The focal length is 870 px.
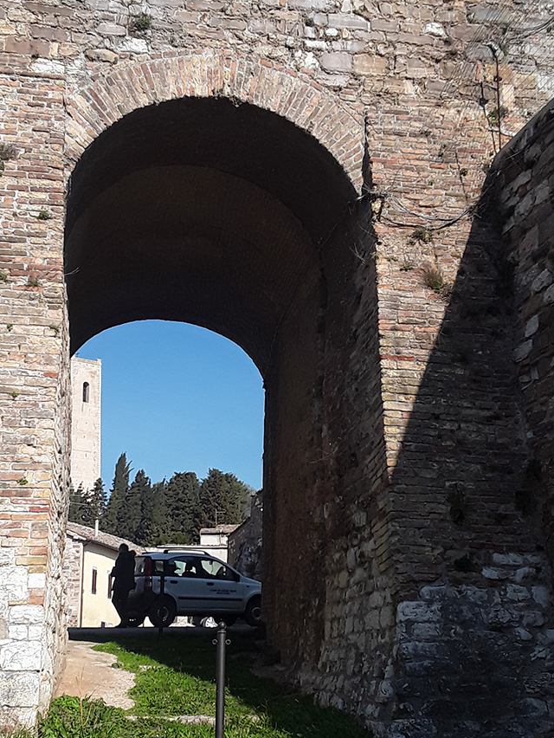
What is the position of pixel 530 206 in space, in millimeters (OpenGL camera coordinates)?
(2212, 1409, -7976)

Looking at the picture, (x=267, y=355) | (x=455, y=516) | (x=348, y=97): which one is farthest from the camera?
(x=267, y=355)

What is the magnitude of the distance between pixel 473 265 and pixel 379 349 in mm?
1292

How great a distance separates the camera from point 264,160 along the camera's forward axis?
936 centimetres

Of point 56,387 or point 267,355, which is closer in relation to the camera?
point 56,387

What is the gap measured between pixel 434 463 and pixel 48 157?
4296mm

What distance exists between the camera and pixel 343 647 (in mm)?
7746

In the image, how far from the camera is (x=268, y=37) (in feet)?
28.4

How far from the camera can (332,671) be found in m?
7.83

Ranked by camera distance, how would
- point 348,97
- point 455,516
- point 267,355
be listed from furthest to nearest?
point 267,355 > point 348,97 > point 455,516

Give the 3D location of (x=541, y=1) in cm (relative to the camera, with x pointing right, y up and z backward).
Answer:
(266, 370, -938)

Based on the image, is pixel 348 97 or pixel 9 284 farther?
pixel 348 97

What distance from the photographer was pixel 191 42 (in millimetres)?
8453

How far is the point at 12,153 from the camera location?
7691 mm

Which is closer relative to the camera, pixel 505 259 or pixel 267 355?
pixel 505 259

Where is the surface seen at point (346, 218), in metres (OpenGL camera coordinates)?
(0.69, 1.49, -8.94)

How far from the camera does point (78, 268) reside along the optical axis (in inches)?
406

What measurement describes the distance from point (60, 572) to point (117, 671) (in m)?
1.62

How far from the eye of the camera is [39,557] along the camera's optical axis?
647 cm

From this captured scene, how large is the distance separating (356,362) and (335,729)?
3.39 meters

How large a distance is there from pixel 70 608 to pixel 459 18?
13758 mm

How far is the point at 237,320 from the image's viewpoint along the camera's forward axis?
13.0 meters

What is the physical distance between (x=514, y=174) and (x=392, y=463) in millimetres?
3024
